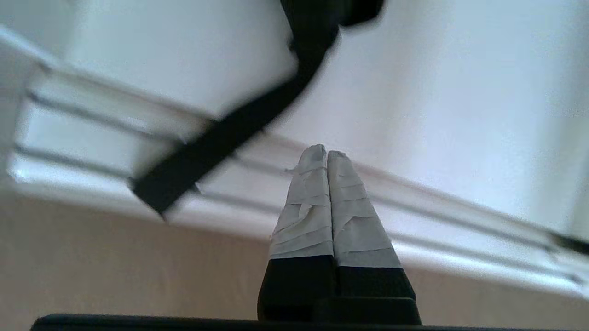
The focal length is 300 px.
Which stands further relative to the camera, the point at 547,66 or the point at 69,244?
the point at 547,66

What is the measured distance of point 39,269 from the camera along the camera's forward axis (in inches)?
11.24

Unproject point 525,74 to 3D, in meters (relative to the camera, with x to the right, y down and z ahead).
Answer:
(0.332, -0.138, 0.427)

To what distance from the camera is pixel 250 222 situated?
0.978ft

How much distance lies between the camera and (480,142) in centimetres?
40.9

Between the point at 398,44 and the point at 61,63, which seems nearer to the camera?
the point at 61,63

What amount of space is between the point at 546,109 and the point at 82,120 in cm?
60.0

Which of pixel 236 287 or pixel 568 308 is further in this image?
pixel 568 308

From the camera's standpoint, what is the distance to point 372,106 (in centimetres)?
33.3

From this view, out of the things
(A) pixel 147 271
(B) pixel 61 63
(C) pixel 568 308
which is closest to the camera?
(B) pixel 61 63

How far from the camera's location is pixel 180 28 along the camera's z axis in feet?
0.814

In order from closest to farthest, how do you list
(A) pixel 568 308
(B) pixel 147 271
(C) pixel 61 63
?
(C) pixel 61 63 → (B) pixel 147 271 → (A) pixel 568 308

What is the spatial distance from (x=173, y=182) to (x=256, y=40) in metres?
0.149

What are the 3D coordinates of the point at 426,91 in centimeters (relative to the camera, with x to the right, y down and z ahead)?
(15.9, -9.6, 36.0)

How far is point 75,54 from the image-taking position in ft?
0.733

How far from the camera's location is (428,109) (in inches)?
14.37

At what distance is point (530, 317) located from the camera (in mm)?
644

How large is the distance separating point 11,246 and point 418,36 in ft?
1.550

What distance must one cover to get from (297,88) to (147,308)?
0.290 meters

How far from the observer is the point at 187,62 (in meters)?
0.254

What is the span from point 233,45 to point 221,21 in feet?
0.072

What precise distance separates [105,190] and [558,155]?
634mm

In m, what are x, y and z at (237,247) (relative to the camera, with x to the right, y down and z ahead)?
(-0.071, 0.094, 0.363)
